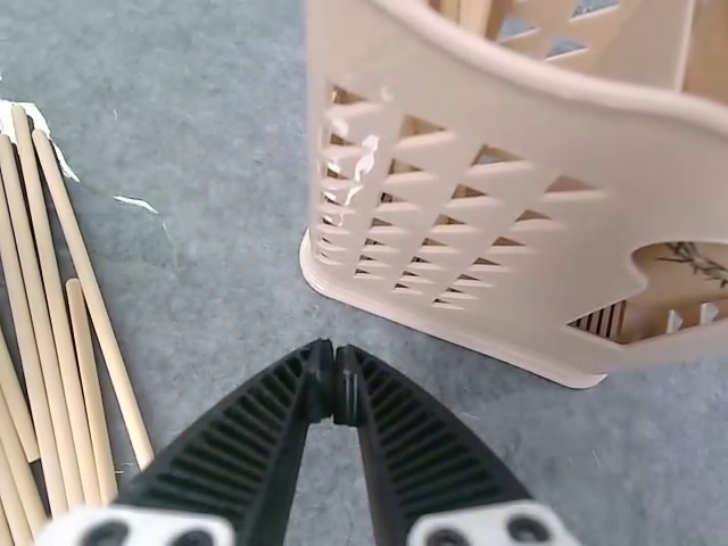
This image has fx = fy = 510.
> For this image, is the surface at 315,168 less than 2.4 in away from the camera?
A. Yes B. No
B. No
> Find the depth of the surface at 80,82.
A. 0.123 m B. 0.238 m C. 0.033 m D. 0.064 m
B. 0.238 m
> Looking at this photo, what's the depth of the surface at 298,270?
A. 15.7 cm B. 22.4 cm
B. 22.4 cm
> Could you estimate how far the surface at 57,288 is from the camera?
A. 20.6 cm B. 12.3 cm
A. 20.6 cm
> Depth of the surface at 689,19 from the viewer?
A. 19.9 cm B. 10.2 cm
B. 10.2 cm
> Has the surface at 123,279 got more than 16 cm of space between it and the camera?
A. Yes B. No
A. Yes
